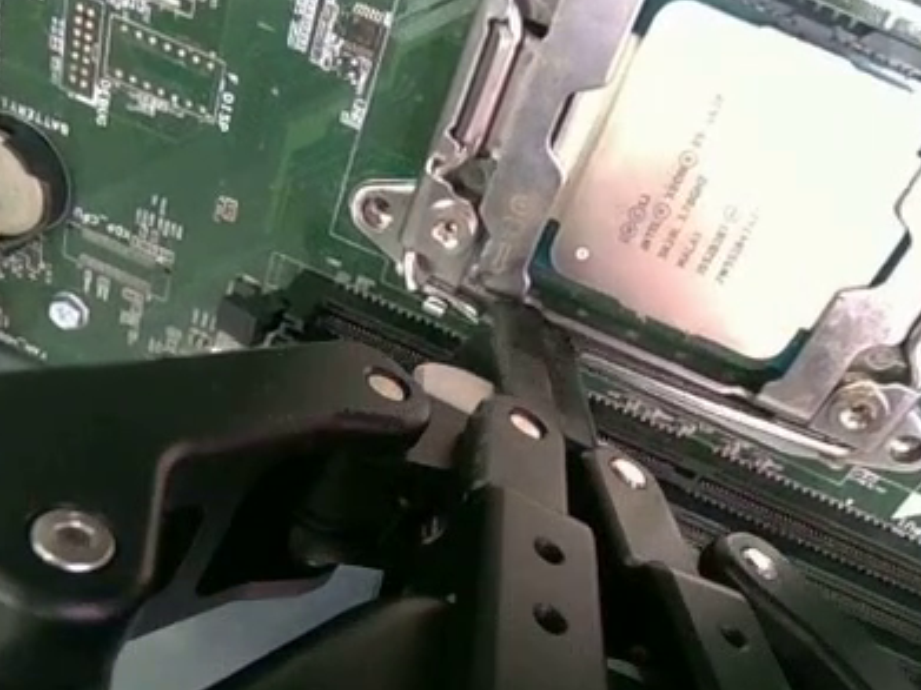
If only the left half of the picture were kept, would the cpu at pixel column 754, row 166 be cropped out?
yes
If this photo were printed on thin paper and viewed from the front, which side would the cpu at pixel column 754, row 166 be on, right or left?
right
